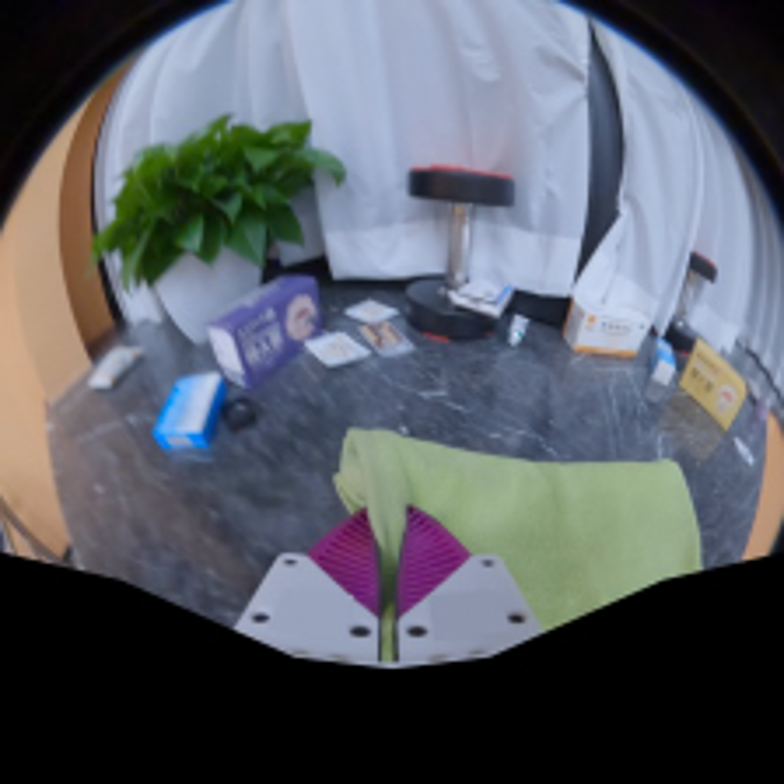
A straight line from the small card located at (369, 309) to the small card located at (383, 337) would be 4.1 inches long.
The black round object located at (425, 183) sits 13.4 inches from the camera.
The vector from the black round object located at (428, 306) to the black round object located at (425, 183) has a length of 7.4 inches.
